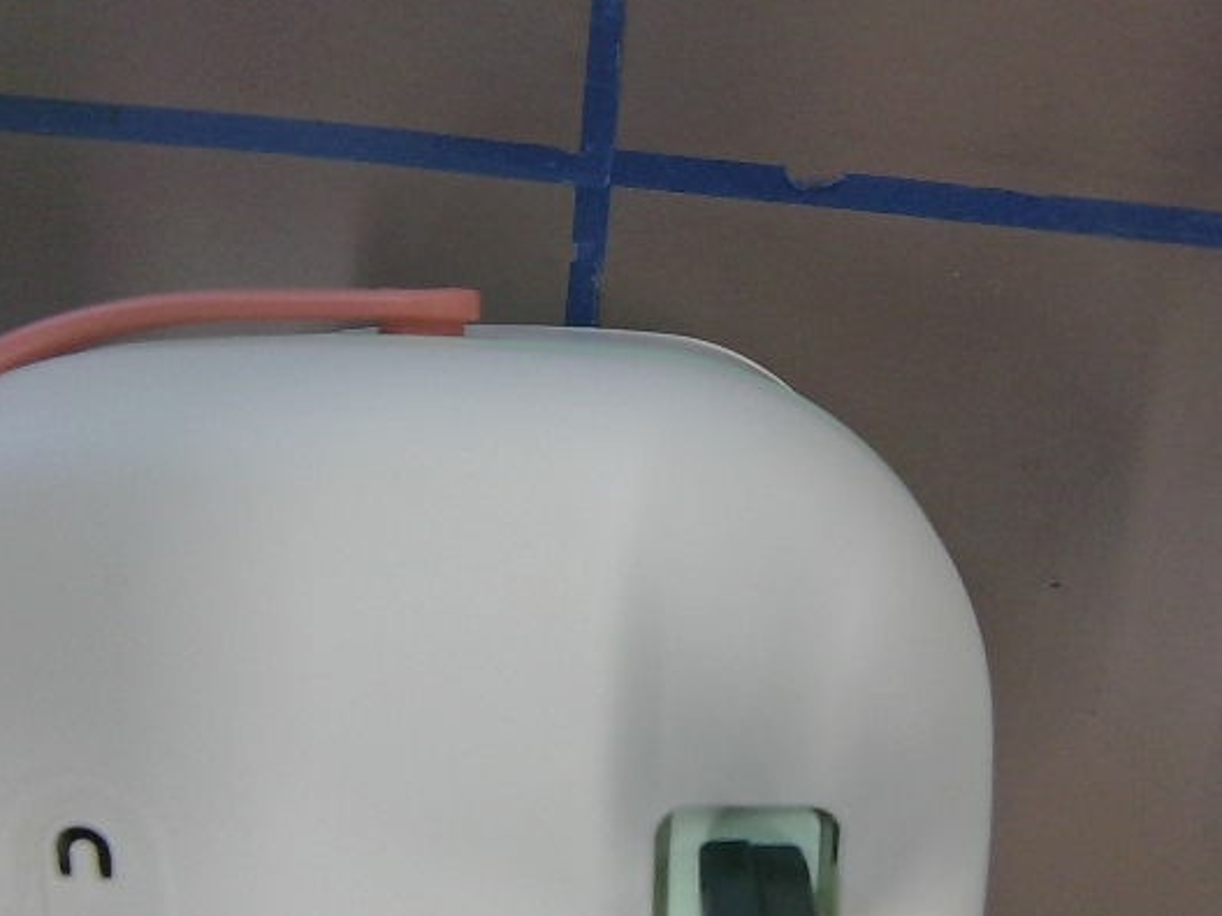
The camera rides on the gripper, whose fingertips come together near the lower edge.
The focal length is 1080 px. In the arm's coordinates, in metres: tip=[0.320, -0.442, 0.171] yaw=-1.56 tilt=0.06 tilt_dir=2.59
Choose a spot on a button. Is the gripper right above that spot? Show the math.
Button: at (680, 889)
Where the gripper would land: (727, 613)
Error right in the image: about -0.010 m
Error up in the image: about 0.007 m, ignoring height (the point only appears below the landing spot because of the viewpoint)
Image right, in the arm's axes = (cos(yaw), sin(yaw)) = (cos(-1.56), sin(-1.56)) = (0.011, -1.000)
Image up, in the arm's axes = (-sin(yaw), cos(yaw)) = (1.000, 0.011)
Move = error right * image right + error up * image up = -0.010 * (0.011, -1.000) + 0.007 * (1.000, 0.011) = (0.007, 0.010) m
Target = tip + move = (0.320, -0.442) + (0.007, 0.010) = (0.327, -0.432) m
Distance to move = sqrt(0.007^2 + 0.010^2) = 0.012 m
Lined up (within 0.02 m)? 0.012 < 0.02, so yes
